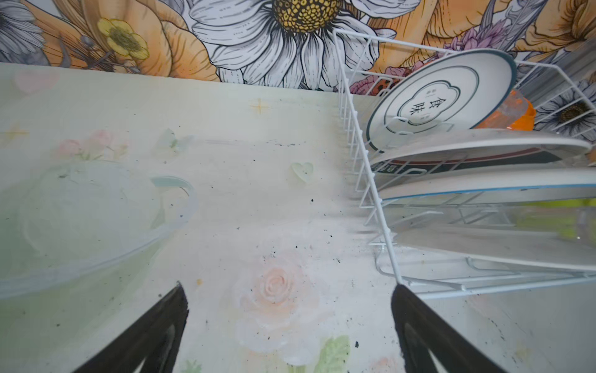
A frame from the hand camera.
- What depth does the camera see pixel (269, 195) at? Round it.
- 30 centimeters
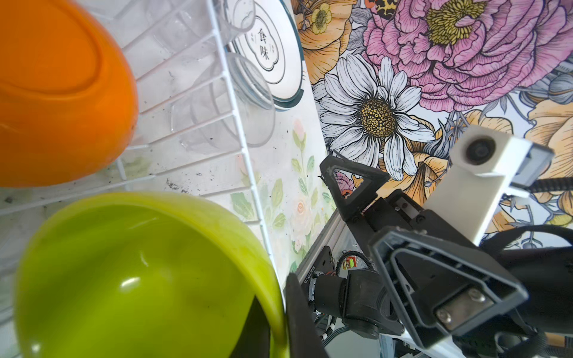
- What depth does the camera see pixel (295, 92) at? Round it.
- 36 centimeters
